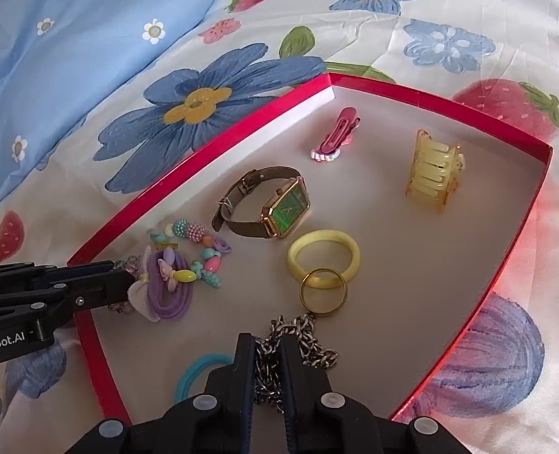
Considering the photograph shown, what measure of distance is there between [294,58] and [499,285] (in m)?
0.329

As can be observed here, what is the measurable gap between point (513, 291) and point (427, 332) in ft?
0.180

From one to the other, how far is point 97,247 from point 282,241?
14.2 cm

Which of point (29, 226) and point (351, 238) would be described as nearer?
point (351, 238)

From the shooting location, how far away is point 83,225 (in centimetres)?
24.4

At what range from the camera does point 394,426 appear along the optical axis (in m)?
0.065

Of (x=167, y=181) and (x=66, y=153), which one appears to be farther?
(x=66, y=153)

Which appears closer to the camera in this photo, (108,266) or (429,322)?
(429,322)

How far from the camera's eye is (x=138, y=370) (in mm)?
143

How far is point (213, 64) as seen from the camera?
393 mm

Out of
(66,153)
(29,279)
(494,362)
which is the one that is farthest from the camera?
(66,153)

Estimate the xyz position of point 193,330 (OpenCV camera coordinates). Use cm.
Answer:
(-4.6, 5.5, 15.3)

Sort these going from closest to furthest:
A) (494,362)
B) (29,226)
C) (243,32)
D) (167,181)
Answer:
1. (494,362)
2. (167,181)
3. (29,226)
4. (243,32)

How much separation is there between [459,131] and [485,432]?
7.89 inches

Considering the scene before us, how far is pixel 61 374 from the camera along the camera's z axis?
5.06 inches

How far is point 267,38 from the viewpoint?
1.281ft

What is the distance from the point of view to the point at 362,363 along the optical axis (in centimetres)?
12.0

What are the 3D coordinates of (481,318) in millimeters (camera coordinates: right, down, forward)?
(95, 39, 116)

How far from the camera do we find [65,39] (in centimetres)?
40.0

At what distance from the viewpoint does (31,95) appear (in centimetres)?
37.3

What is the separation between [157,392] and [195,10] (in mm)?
649

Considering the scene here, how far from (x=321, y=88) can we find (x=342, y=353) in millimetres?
242

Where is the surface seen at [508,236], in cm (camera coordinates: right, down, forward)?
(12.8, 0.1, 13.6)
